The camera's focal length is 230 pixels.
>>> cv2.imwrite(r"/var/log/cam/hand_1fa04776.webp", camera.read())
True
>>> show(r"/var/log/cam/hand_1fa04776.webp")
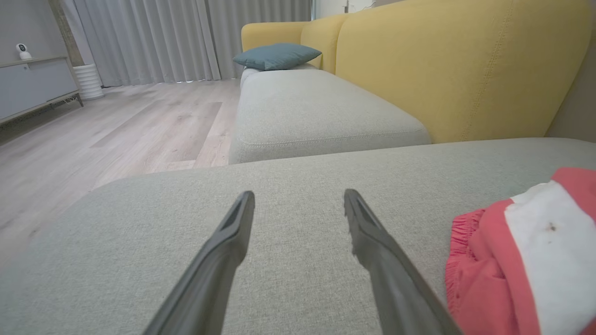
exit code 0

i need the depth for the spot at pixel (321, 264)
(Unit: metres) 0.21 meters.
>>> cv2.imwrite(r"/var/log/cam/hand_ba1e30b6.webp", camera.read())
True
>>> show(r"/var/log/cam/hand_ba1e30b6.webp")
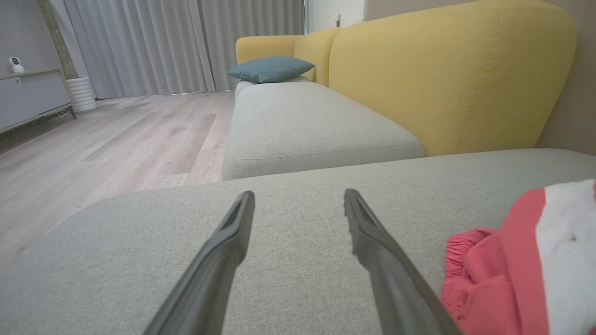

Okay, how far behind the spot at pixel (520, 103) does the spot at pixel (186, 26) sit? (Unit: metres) Just about 2.42 meters.
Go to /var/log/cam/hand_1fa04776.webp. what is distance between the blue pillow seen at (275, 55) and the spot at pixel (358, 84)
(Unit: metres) About 0.68 meters.
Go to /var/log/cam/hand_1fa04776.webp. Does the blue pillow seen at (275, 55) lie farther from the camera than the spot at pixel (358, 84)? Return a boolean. True
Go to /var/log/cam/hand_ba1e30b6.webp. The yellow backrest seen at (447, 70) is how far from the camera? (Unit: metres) Estimated at 0.58 meters.
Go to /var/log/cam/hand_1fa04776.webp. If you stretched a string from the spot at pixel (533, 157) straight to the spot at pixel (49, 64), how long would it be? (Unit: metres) roughly 3.21 meters
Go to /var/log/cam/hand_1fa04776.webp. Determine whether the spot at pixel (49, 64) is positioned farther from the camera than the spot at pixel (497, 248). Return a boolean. True
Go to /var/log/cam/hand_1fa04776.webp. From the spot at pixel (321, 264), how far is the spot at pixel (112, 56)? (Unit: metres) Around 4.18 meters.
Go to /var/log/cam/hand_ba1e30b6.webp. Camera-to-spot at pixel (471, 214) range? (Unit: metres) 0.27 meters or so.
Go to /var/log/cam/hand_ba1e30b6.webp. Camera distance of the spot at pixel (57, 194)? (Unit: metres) 1.04 meters.
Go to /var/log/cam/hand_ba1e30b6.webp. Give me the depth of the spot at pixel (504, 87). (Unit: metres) Roughly 0.51 meters.
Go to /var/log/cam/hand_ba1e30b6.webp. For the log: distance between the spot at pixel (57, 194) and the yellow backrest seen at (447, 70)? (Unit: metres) approx 1.66 meters
